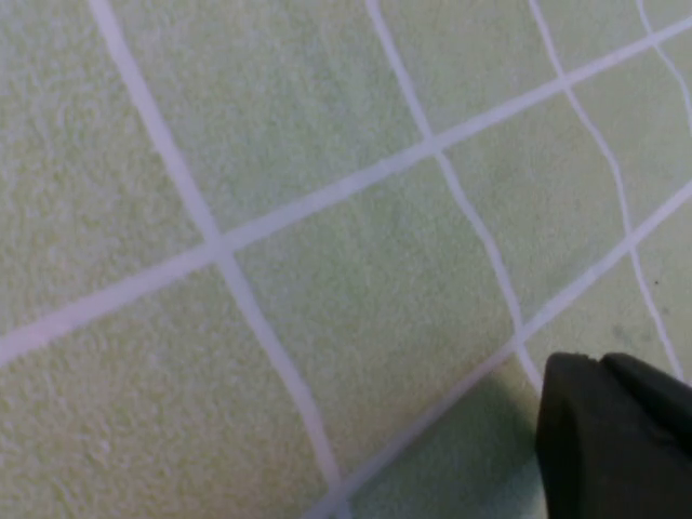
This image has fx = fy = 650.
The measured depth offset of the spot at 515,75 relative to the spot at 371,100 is 2.4 cm.
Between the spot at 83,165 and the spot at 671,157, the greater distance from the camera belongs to the spot at 671,157.
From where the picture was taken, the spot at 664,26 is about 17.4 cm away.
